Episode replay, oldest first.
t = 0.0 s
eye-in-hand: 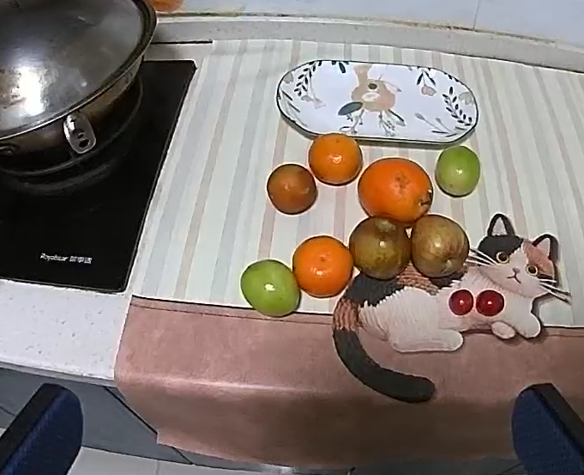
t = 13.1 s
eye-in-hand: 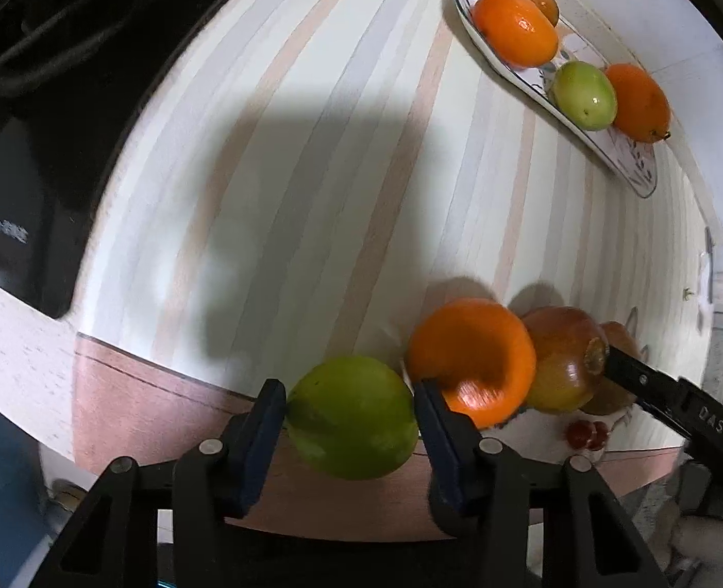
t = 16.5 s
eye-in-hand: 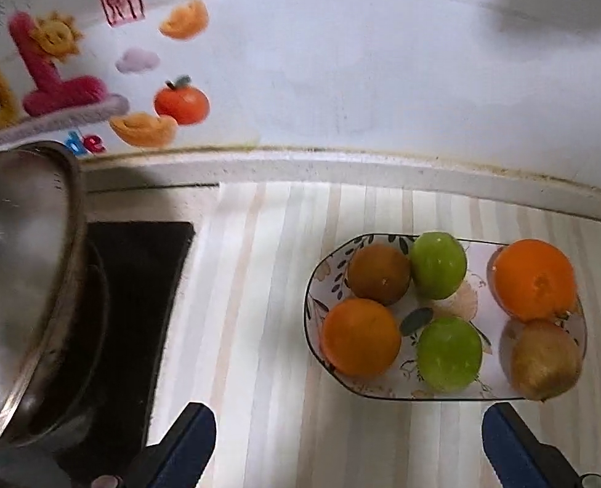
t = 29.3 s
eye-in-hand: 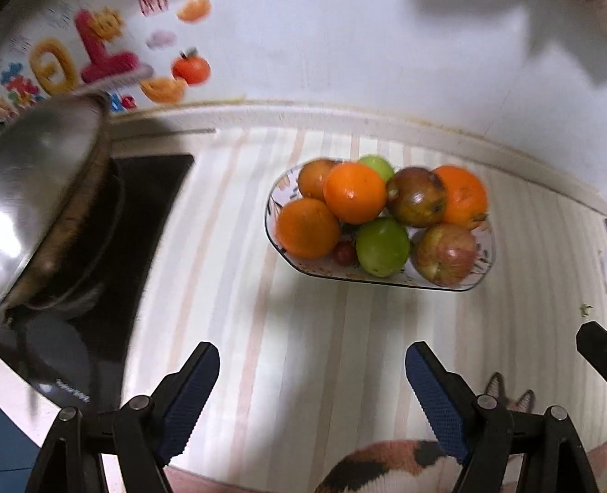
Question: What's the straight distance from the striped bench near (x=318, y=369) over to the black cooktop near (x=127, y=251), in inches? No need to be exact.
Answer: 11 inches

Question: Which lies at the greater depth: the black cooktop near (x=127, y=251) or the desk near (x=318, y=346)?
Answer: the black cooktop

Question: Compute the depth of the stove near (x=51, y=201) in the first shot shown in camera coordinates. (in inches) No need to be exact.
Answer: 25 inches

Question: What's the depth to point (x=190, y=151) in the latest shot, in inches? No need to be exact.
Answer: 15 inches

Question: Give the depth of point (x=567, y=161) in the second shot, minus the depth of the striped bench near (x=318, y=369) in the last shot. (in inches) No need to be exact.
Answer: -2 inches

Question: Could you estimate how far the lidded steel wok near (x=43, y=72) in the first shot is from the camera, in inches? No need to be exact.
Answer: 20 inches

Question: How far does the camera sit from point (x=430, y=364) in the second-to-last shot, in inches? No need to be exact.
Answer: 11 inches

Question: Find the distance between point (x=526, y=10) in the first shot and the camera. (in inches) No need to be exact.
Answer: 28 inches

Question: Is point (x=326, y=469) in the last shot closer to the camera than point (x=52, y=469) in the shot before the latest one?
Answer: yep

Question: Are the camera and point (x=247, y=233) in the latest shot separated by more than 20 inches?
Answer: nope

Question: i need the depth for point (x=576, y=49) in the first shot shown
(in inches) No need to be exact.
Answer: 30 inches

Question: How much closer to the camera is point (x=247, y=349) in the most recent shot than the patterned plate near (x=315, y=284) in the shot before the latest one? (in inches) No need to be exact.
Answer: 3 inches

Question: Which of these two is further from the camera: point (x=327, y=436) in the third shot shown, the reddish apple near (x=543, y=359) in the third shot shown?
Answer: point (x=327, y=436) in the third shot shown

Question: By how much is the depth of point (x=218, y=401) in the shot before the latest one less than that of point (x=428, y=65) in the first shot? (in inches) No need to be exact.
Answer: 18 inches

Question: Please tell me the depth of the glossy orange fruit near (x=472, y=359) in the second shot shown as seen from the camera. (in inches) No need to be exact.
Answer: 5 inches

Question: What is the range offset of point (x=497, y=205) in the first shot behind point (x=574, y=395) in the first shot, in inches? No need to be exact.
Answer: 5 inches

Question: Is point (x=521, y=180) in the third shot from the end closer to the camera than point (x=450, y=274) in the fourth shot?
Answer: yep

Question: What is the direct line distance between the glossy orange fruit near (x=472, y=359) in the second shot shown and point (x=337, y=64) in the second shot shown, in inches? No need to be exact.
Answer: 7 inches

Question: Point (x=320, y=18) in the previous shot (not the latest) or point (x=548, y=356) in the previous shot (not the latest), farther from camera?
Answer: point (x=320, y=18) in the previous shot (not the latest)

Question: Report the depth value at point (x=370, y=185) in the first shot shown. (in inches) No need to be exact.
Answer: 23 inches

